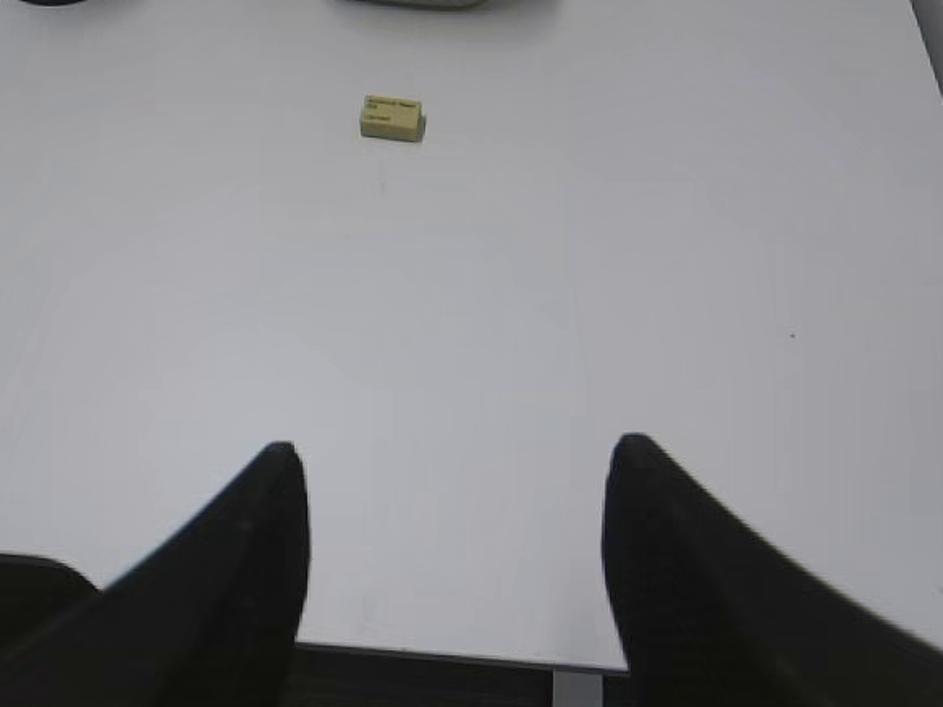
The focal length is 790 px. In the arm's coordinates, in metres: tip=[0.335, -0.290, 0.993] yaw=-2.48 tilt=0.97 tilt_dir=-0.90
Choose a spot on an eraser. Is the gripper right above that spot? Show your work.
Eraser: at (389, 117)
Spot straight below the gripper: (459, 689)
Offset right in the picture ≈ -0.035 m
Offset up in the picture ≈ 0.287 m
Picture right, in the arm's axes = (cos(yaw), sin(yaw)) = (cos(-2.48), sin(-2.48)) = (-0.789, -0.614)
Picture up, in the arm's axes = (-sin(yaw), cos(yaw)) = (0.614, -0.789)
Move = offset right × picture right + offset up × picture up = -0.035 × (-0.789, -0.614) + 0.287 × (0.614, -0.789) = (0.204, -0.205) m
Target = tip + move = (0.335, -0.290) + (0.204, -0.205) = (0.539, -0.495) m
Distance to move = √(0.204² + (-0.205)²) = 0.289 m
Lined up (within 0.02 m)? 0.289 ≥ 0.02, so no
